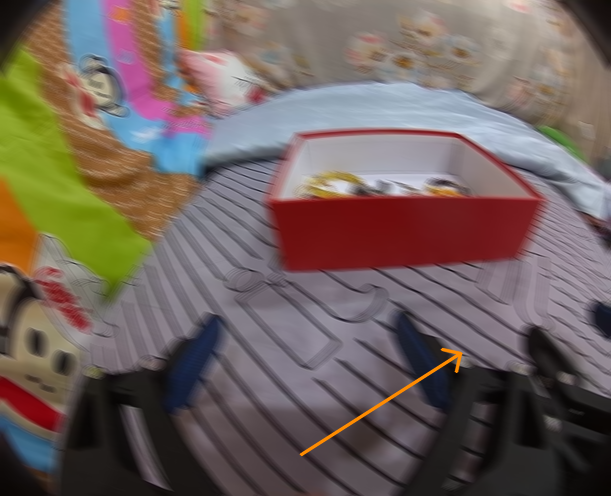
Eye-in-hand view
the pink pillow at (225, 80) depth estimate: 27.4 inches
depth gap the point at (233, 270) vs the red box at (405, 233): 1.8 inches
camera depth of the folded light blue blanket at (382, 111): 19.4 inches
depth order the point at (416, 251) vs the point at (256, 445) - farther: The point at (416, 251)
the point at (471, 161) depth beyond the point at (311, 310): 2.9 inches
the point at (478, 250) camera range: 6.1 inches
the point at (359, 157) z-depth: 11.6 inches
